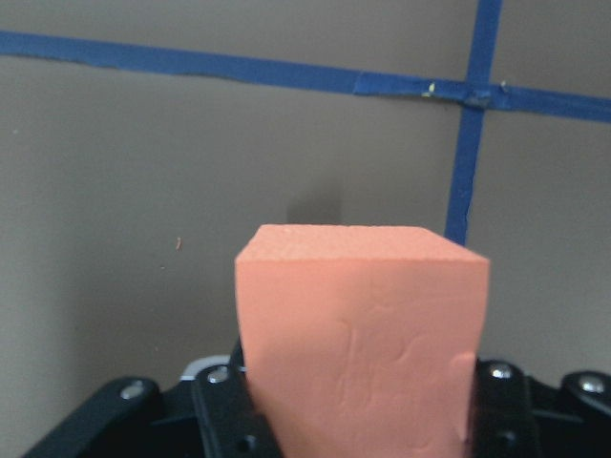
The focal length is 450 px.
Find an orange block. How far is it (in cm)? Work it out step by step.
Pixel: (361, 319)
Edge pixels: (242, 341), (477, 341)
Size in the image = 477 - 242 = 235 px
Real size: about 5.8 cm
Depth = focal length * real size / size in the image = 450 * 5.8 / 235 = 11.1 cm
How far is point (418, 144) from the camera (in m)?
0.186
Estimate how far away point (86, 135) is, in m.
0.180
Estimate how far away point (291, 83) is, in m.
0.181
